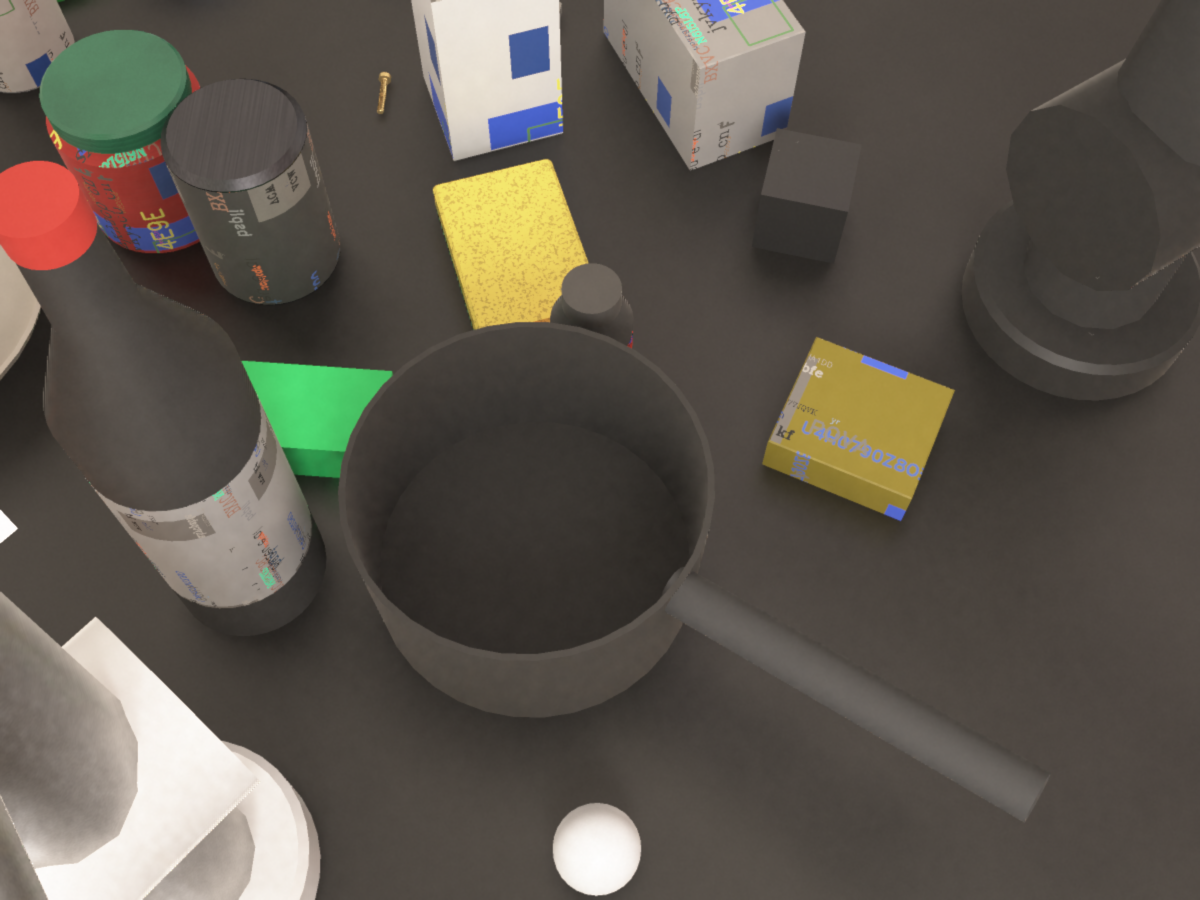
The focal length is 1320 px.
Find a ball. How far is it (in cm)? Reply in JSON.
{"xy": [596, 849], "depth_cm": 57.7}
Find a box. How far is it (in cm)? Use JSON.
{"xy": [858, 428], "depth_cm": 68.6}
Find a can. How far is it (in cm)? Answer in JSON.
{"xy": [253, 189], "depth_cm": 66.0}
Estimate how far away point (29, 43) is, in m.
0.793
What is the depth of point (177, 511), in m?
0.531
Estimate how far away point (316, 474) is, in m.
0.701
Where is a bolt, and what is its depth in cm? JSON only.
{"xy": [383, 89], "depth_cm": 81.9}
